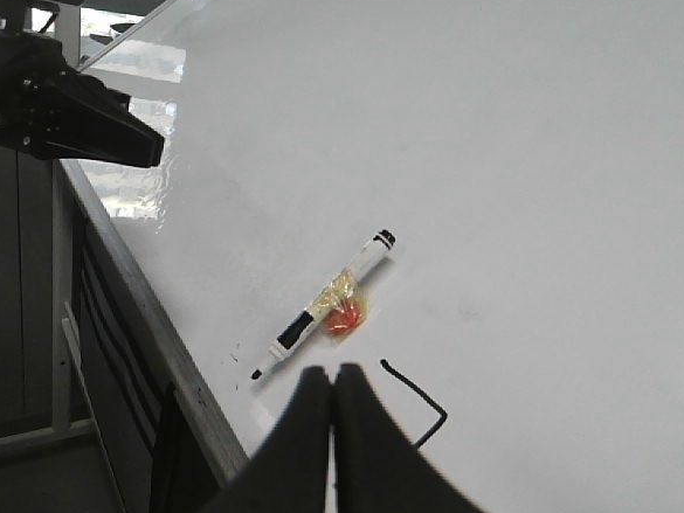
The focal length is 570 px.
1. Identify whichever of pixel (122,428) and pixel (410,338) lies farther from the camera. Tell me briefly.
It would be pixel (122,428).
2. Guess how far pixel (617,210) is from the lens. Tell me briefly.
It's about 14.4 inches away.
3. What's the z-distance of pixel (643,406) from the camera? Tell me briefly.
Around 11.8 inches.
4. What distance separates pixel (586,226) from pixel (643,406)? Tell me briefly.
4.7 inches
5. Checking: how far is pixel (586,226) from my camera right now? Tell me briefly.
Maybe 14.5 inches.
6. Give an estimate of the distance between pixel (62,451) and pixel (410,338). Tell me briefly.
Roughly 45.9 inches in a straight line.
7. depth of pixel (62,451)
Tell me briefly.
It's 49.7 inches away.
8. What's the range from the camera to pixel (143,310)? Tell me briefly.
Its depth is about 19.1 inches.
